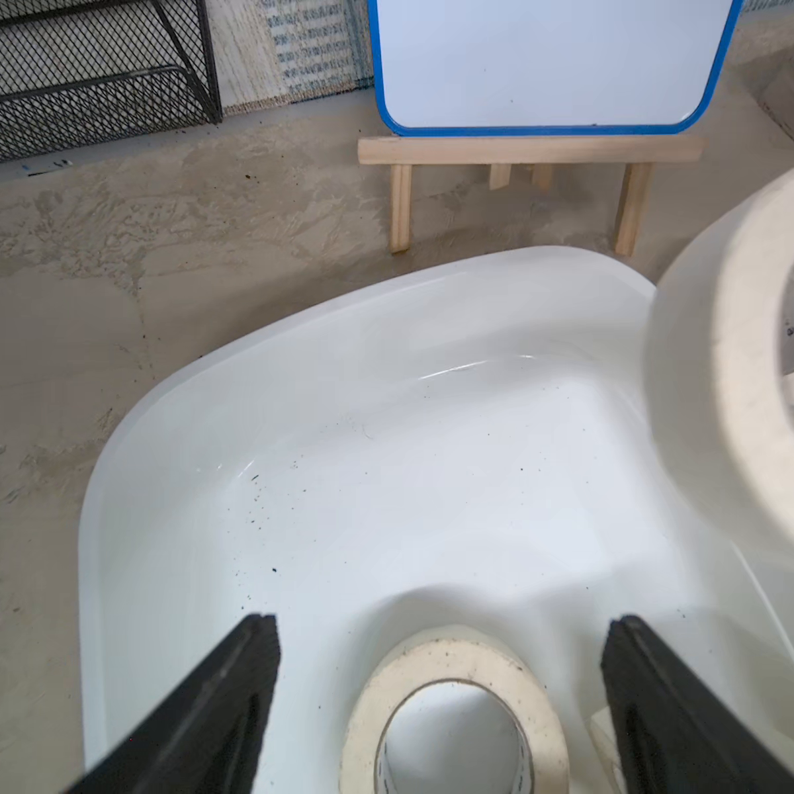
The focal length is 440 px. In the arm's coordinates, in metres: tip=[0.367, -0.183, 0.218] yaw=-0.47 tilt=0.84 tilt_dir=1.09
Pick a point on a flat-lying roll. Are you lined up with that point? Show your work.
Flat-lying roll: at (448, 659)
Going straight down, the gripper lands at: (444, 592)
Error right in the picture ≈ 0.002 m
Error up in the picture ≈ -0.029 m
Picture right, in the arm's axes = (cos(yaw), sin(yaw)) = (cos(-0.47), sin(-0.47)) = (0.892, -0.453)
Picture up, in the arm's axes = (-sin(yaw), cos(yaw)) = (0.453, 0.892)
Move = error right · picture right + error up · picture up = 0.002 · (0.892, -0.453) + (-0.029) · (0.453, 0.892) = (-0.011, -0.027) m
Target = tip + move = (0.367, -0.183) + (-0.011, -0.027) = (0.356, -0.210) m
Distance to move = √((-0.011)² + (-0.027)²) = 0.029 m
Lined up (within 0.02 m)? 0.029 ≥ 0.02, so no
